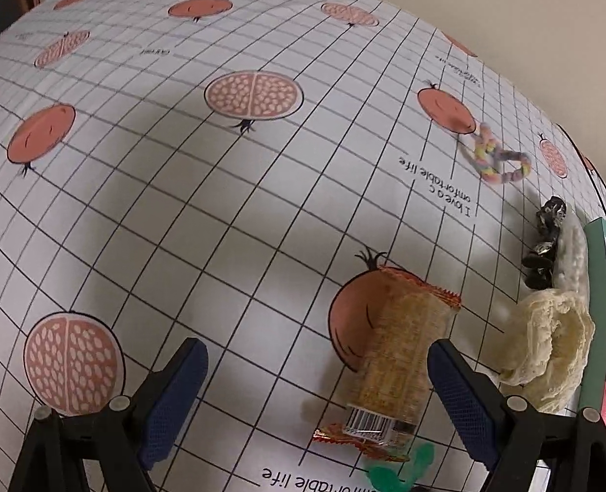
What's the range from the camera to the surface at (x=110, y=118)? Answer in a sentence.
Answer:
The surface at (x=110, y=118) appears at a camera distance of 17.0 centimetres.
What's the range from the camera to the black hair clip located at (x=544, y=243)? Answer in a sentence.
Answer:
The black hair clip located at (x=544, y=243) appears at a camera distance of 17.9 centimetres.
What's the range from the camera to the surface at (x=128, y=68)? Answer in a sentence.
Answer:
The surface at (x=128, y=68) appears at a camera distance of 19.0 centimetres.
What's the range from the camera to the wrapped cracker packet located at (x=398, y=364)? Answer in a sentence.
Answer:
The wrapped cracker packet located at (x=398, y=364) appears at a camera distance of 12.5 centimetres.
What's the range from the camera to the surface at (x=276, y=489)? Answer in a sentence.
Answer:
The surface at (x=276, y=489) appears at a camera distance of 11.4 centimetres.
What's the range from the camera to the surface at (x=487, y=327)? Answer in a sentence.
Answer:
The surface at (x=487, y=327) appears at a camera distance of 17.0 centimetres.
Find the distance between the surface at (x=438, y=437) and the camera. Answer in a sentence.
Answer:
Along the camera's viewing axis, the surface at (x=438, y=437) is 13.8 centimetres out.
